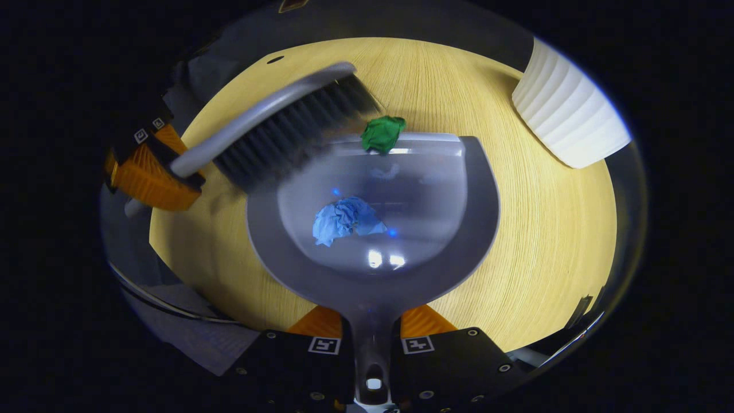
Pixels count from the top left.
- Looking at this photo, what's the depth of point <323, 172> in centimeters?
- 15.2 cm.
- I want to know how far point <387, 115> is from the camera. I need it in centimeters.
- 16.2 cm.
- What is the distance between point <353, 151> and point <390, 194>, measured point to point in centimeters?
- 5.4 cm.
